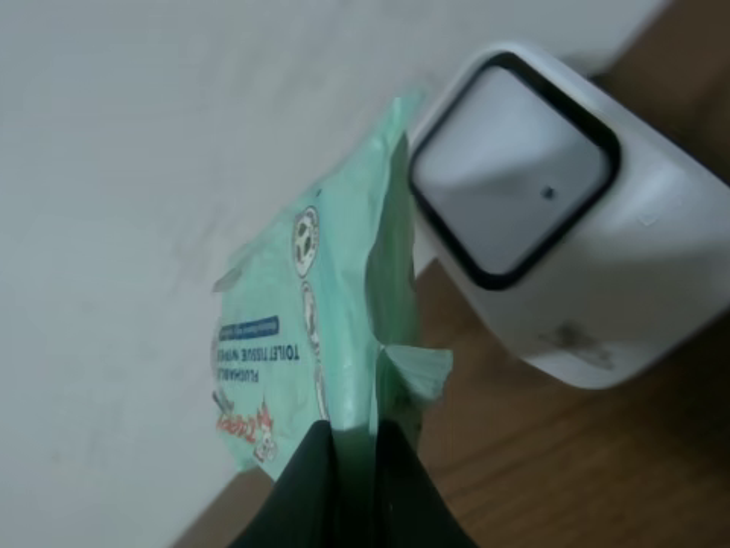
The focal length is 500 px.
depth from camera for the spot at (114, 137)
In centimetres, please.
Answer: Somewhere near 25.9 cm.
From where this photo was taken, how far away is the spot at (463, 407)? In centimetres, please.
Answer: Somewhere near 27.4 cm.
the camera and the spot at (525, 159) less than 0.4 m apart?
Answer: Yes
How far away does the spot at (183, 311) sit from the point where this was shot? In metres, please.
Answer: I'd say 0.344 m.
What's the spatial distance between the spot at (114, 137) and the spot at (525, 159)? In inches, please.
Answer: Around 8.2 in, point to point.
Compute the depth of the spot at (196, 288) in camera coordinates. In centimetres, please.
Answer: 33.2 cm from the camera.
